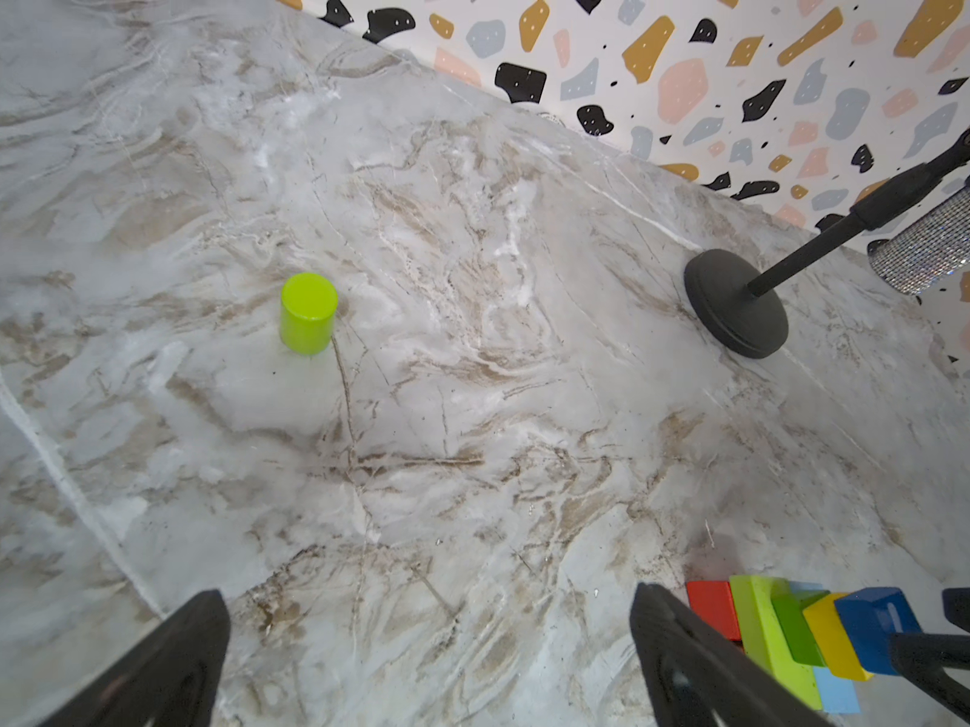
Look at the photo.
If the picture were gradually cropped from its right side, which of the tower or the lime green cylinder at pixel <308, 321> would survive longer?
Answer: The lime green cylinder
Which way in the image would the tower need to slide to cover the lime green cylinder at pixel <308, 321>, left or right?
Answer: Left
